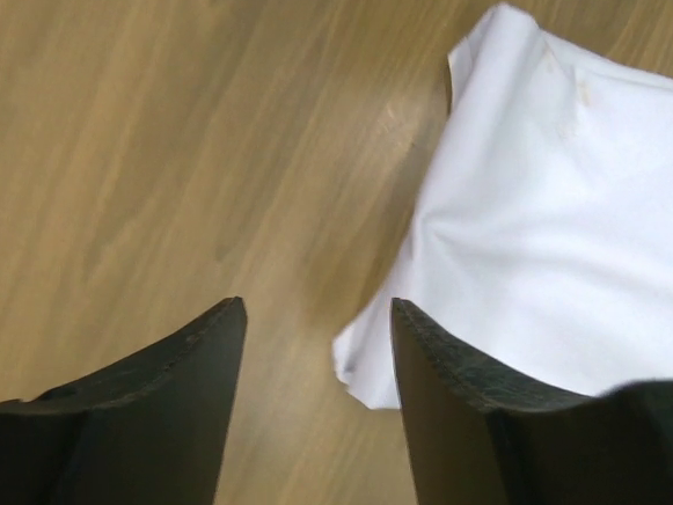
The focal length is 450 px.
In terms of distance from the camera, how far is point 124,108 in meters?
0.279

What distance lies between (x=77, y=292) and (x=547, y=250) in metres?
0.279

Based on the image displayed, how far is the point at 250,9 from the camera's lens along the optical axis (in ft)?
0.898

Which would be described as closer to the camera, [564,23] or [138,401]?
[138,401]

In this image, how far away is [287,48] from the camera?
10.71 inches

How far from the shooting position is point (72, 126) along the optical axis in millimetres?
281

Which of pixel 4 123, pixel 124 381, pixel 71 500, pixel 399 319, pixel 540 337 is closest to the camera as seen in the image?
pixel 71 500

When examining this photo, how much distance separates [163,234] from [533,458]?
0.263 meters

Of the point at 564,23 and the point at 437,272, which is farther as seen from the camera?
the point at 564,23

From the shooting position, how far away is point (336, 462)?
270mm

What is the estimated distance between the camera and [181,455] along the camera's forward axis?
8.8cm

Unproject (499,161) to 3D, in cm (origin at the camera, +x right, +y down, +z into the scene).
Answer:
(8.7, -4.9, 24.2)

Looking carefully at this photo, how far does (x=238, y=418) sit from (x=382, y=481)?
9.5 centimetres

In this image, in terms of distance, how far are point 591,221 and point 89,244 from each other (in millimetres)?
293

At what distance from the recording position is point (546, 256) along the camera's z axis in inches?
9.46

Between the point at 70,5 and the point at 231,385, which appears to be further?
the point at 70,5

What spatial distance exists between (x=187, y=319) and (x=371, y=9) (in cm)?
21.6

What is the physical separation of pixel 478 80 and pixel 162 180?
0.626ft

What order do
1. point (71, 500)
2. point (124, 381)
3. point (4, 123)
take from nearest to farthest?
point (71, 500), point (124, 381), point (4, 123)

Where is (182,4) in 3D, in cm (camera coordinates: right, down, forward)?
(-9.4, -15.2, 27.6)

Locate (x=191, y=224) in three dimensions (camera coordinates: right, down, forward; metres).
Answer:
(-0.088, -0.017, 0.276)

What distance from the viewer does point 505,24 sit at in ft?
0.746

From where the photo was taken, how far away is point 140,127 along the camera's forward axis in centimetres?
27.8
